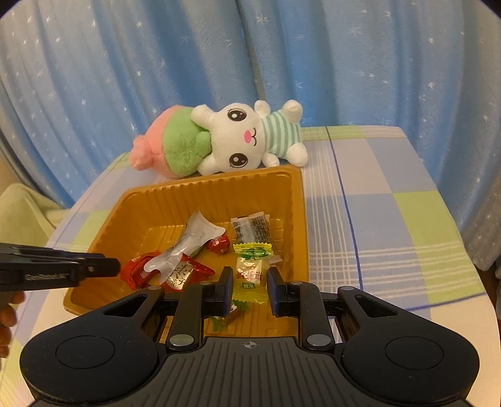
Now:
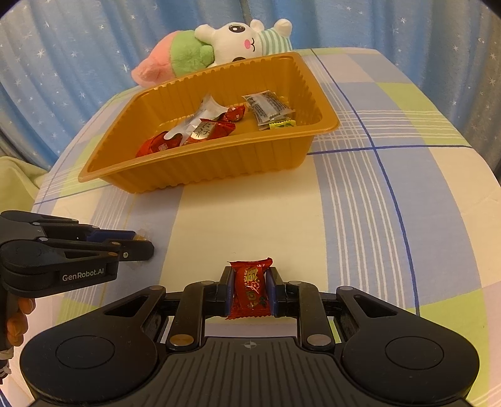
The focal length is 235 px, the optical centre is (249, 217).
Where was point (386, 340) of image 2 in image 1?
on the gripper
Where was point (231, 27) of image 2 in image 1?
[230, 113]
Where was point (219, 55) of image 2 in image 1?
[216, 148]
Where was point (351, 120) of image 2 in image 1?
[349, 268]
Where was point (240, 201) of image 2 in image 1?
hidden
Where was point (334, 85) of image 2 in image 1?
[342, 201]
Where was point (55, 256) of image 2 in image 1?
on the gripper
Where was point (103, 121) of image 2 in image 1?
[105, 191]
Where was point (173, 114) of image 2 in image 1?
[162, 221]
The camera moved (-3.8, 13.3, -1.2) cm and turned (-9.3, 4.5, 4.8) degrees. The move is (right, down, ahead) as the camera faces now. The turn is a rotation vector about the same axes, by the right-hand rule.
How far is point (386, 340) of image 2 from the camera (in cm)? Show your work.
Same point in image 1: it moves with the camera, so can't triangulate
Depth ≈ 5.1 cm
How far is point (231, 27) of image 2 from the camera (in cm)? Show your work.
Same point in image 1: (230, 113)
Lens distortion: too large to triangulate
Depth ≈ 32.6 cm
